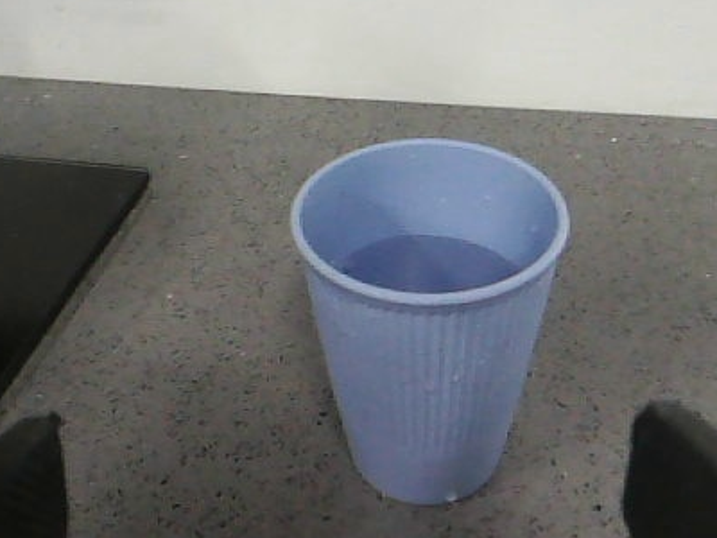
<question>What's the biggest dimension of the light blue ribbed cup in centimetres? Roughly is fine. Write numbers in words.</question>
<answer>Twelve centimetres</answer>
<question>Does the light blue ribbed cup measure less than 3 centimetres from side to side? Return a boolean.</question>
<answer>False</answer>
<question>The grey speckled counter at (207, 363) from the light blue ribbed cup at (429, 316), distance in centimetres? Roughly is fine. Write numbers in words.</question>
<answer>Sixteen centimetres</answer>
